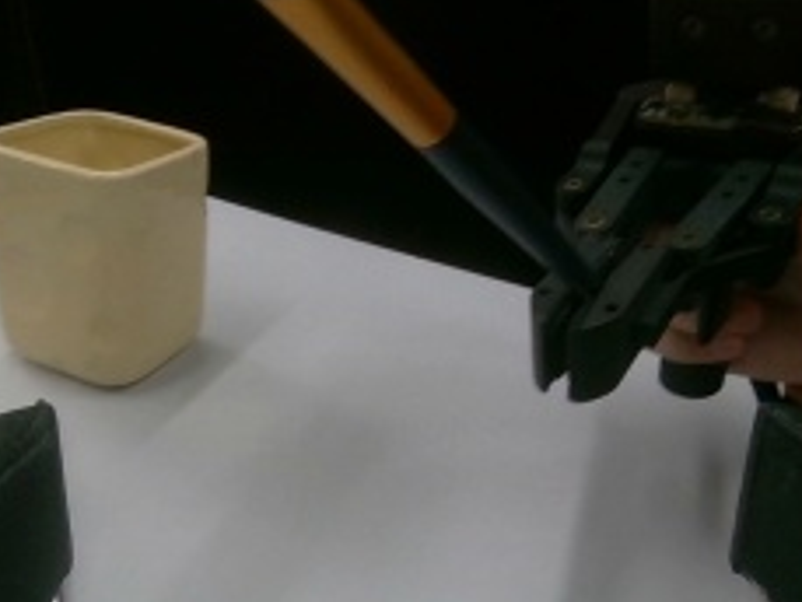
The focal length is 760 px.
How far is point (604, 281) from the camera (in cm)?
18.5
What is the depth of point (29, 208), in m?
0.323
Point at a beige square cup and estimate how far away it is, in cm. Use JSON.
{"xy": [92, 176], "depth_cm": 30.9}
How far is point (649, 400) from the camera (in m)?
0.426
